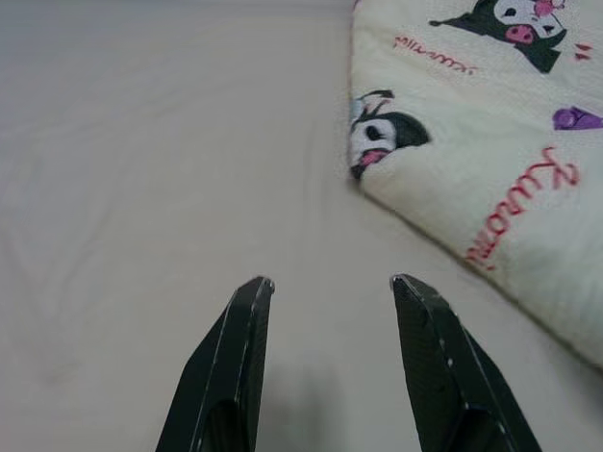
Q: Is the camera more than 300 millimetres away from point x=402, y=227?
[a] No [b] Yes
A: b
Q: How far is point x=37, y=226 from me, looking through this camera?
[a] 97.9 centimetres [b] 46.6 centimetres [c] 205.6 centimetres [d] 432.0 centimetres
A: b
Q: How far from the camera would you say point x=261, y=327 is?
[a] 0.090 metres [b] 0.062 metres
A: a
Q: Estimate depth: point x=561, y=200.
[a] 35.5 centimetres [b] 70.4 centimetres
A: a
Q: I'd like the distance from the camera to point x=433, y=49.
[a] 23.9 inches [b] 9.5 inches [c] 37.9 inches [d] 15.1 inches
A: a
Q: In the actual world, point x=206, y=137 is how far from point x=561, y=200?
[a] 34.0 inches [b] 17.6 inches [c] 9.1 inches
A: b
